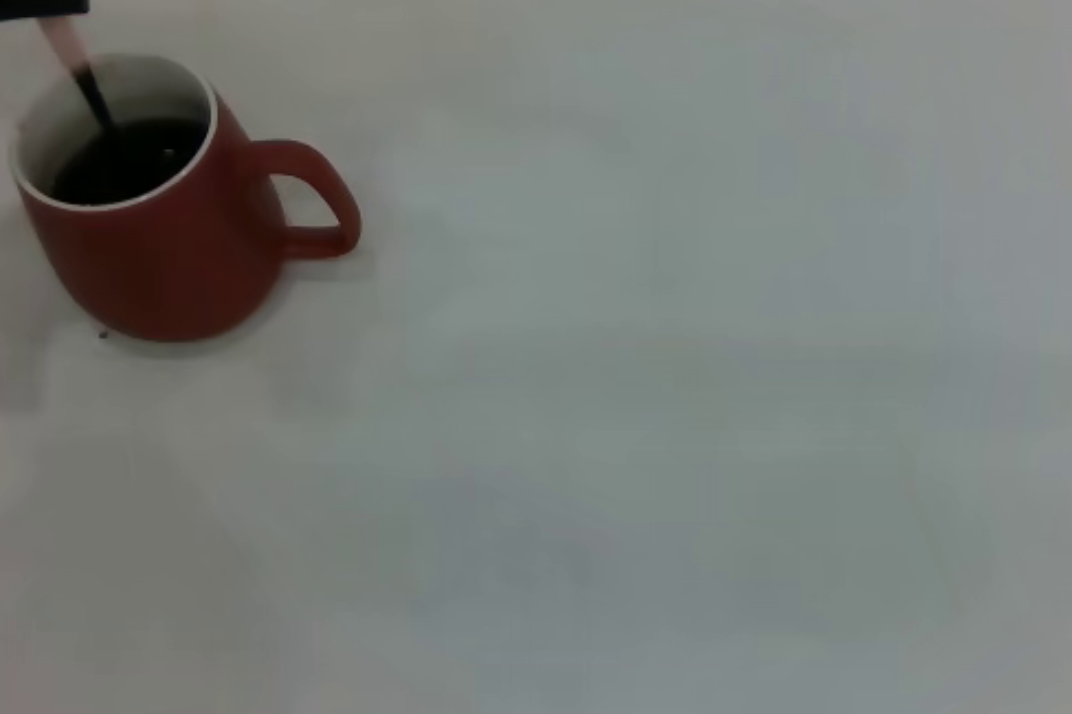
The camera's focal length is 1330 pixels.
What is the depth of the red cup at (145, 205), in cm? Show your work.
Real span ≈ 9.2 cm
Opposite edges: (54, 265), (247, 139)
Span in pixels = sqrt((247 - 54)^2 + (265 - 139)^2) = 230 px
Distance = focal length * real span / span in pixels = 1330 * 9.2 / 230 = 53.2 cm
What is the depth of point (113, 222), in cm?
49.9
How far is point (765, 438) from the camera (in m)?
0.54
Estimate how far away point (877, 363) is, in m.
0.55
